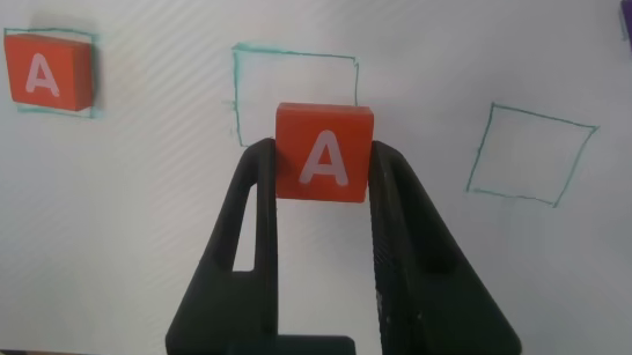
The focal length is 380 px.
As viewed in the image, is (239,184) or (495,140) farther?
(495,140)

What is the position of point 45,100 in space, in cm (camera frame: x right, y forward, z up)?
(-12.2, 16.0, 3.5)

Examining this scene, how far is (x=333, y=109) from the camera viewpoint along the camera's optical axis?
0.119m

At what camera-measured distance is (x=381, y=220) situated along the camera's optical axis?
9.8 cm

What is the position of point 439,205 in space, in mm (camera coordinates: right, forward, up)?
(64, 202, -14)

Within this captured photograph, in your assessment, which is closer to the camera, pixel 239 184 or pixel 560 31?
pixel 239 184

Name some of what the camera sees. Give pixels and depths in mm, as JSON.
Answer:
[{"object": "block", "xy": [323, 152], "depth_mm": 118}]

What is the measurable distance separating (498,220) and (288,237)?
0.369 feet

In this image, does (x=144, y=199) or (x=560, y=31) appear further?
(x=144, y=199)

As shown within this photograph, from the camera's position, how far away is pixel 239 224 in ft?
0.315

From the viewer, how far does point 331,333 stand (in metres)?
0.239

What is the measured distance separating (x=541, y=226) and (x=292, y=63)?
0.515 ft

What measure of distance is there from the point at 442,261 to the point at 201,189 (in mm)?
142

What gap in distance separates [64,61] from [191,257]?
119mm

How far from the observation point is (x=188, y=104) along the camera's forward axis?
6.99 inches

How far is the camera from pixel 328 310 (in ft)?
0.756

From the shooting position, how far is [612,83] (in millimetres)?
177

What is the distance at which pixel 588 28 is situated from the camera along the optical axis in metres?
0.167
